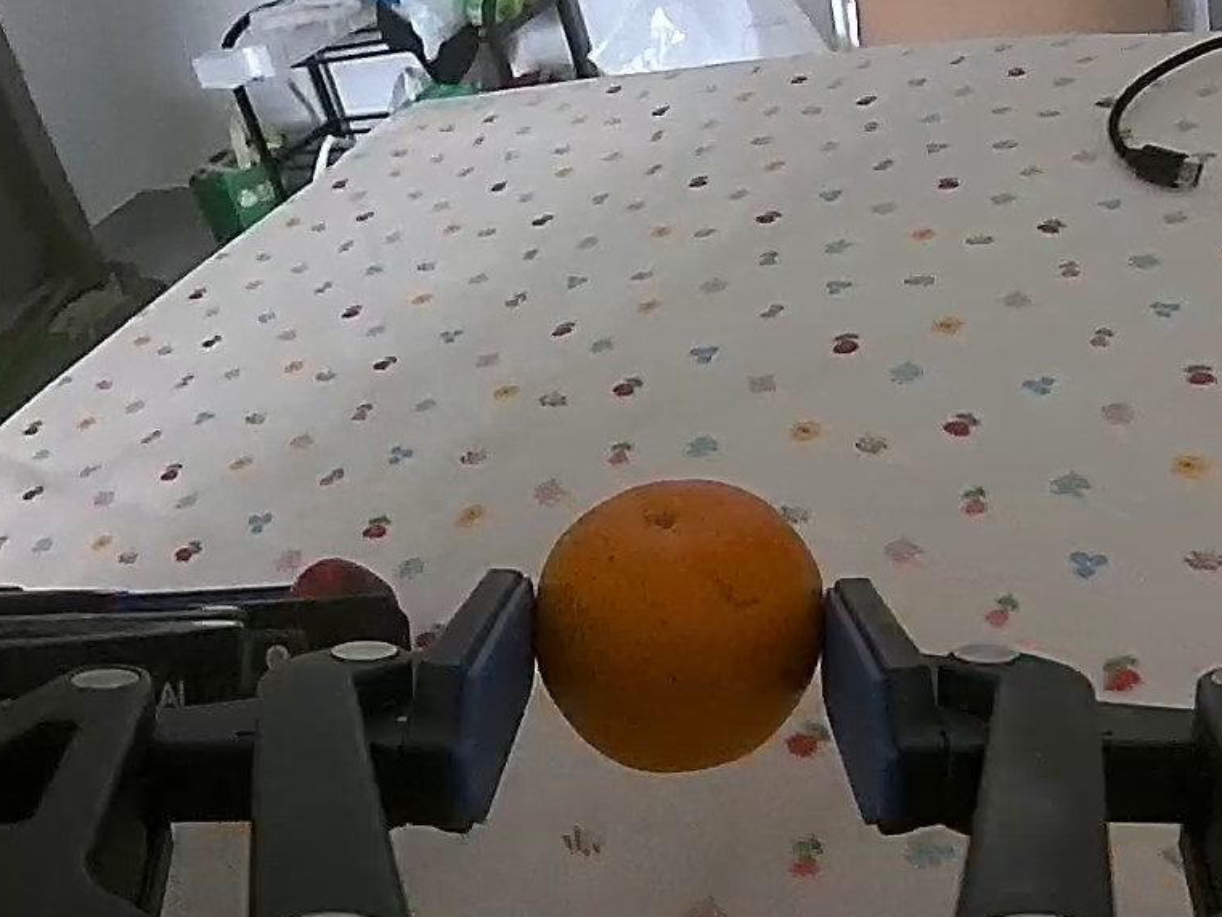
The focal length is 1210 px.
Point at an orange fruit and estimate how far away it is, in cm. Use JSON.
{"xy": [681, 596], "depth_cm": 12.8}
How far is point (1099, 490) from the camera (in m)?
0.23
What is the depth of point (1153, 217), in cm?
31.4
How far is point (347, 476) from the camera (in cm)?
30.9
